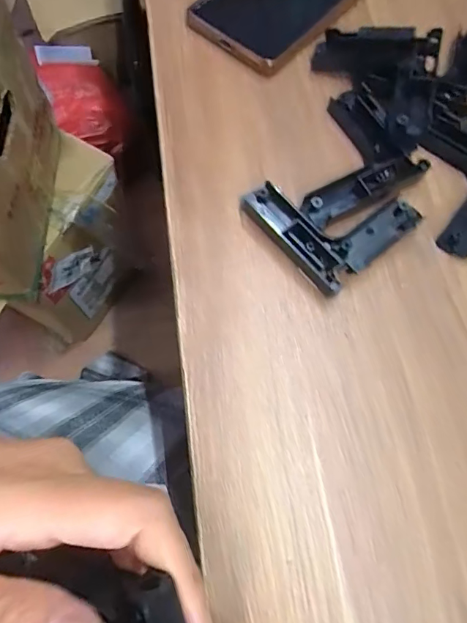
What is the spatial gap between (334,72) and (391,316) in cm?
16.4

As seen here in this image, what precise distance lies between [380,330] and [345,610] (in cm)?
12.6

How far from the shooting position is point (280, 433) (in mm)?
207

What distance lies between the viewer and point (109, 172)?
2.405 ft

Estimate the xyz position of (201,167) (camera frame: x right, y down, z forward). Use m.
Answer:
(-0.019, -0.085, 0.260)

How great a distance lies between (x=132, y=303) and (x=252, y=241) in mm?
806

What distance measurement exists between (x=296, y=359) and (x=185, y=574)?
0.380 ft

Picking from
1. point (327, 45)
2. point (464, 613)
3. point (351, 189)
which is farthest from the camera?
point (327, 45)

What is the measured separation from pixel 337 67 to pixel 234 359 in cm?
20.0

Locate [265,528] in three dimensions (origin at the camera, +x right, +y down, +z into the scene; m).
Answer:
(0.014, 0.094, 0.191)

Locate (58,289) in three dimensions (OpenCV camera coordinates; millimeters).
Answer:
(-301, -39, 756)

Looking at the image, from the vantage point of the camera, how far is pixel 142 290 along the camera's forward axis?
98.6 cm

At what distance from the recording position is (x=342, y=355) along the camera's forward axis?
221 millimetres

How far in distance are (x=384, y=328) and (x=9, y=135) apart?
1.673ft

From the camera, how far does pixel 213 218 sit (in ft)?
0.808

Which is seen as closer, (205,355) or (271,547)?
(271,547)

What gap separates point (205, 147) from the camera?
10.35 inches

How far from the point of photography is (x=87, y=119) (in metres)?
0.950

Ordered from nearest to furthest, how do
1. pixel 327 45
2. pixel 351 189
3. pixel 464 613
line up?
pixel 464 613 → pixel 351 189 → pixel 327 45

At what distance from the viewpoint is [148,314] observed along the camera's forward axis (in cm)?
102.9

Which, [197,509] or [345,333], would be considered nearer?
[197,509]

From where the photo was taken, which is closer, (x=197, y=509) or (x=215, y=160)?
(x=197, y=509)

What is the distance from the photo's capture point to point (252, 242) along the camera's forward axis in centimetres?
24.2
